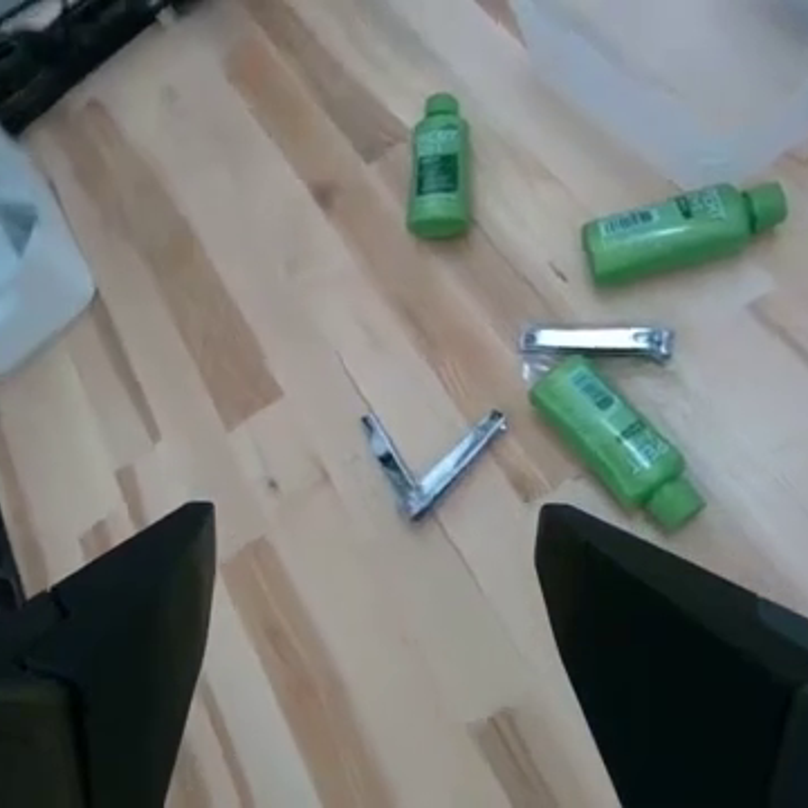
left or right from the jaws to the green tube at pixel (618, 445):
Right.
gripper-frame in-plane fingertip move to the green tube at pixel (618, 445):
Right by 0.144 m, down by 0.089 m.
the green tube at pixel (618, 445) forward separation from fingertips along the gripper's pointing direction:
0.239 m.
